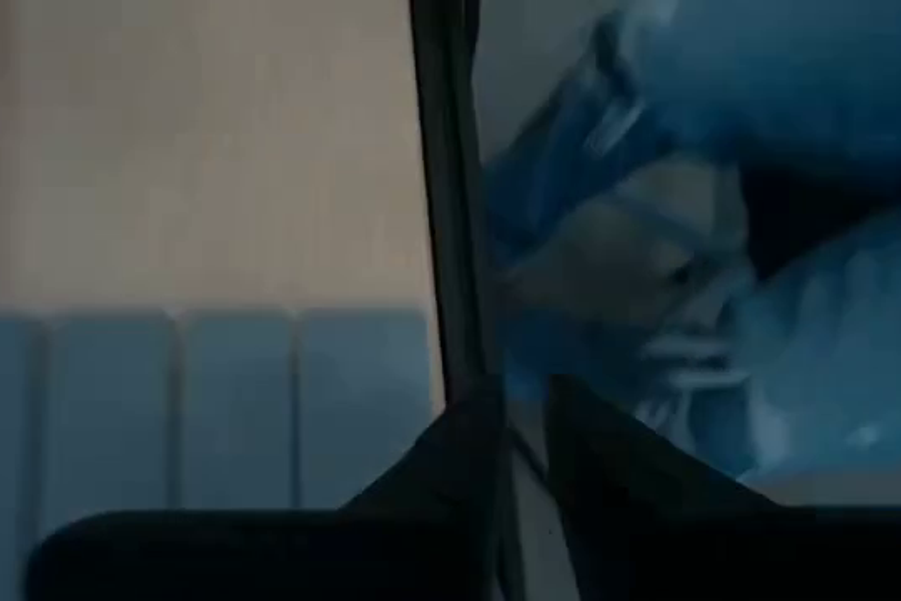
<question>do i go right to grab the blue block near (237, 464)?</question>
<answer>No.</answer>
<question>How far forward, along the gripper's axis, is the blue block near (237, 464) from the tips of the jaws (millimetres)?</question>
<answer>Something like 37 millimetres.</answer>
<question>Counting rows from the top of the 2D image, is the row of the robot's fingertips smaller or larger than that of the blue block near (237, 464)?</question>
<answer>The row number is smaller for the robot's fingertips.</answer>
